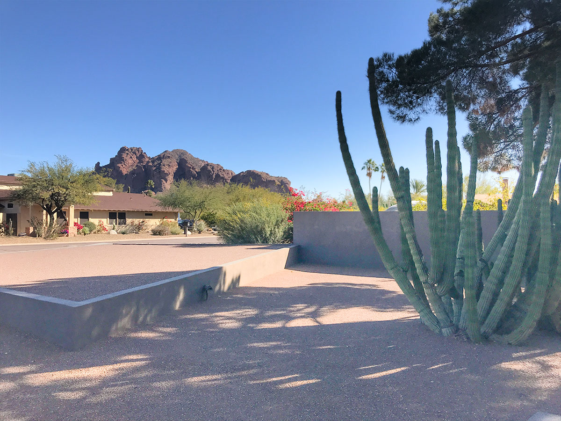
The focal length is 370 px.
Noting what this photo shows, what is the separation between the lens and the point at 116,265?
29.5 ft

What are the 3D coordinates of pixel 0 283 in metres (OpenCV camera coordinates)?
(-4.94, 1.28, 6.48)

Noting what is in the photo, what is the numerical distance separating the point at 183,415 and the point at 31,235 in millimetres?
28931

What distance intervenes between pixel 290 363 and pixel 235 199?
1893 centimetres

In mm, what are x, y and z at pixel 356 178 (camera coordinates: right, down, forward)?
(934, -396, 4543)

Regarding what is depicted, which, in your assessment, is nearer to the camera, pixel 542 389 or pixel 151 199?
pixel 542 389

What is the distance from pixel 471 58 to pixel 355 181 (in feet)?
11.1

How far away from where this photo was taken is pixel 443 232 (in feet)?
14.3

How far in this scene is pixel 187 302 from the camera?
6.06 meters

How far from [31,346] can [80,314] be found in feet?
2.44

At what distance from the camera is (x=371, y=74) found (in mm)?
4590

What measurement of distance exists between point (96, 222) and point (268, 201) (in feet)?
85.5

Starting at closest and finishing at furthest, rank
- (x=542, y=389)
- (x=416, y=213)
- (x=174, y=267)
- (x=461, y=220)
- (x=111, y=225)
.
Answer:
(x=542, y=389) → (x=461, y=220) → (x=174, y=267) → (x=416, y=213) → (x=111, y=225)

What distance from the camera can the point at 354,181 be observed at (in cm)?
452

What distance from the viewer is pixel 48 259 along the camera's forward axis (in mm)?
10672

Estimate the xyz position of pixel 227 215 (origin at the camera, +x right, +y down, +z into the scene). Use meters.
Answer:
(-2.26, 0.21, 15.68)

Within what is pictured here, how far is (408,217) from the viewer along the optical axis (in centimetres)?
442

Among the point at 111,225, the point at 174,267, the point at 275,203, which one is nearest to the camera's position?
the point at 174,267

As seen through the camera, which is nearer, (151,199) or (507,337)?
(507,337)

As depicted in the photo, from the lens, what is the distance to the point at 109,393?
3215 mm

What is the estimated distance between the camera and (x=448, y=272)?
4387mm

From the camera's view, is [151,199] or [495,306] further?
[151,199]

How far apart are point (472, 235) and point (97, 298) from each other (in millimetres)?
4485
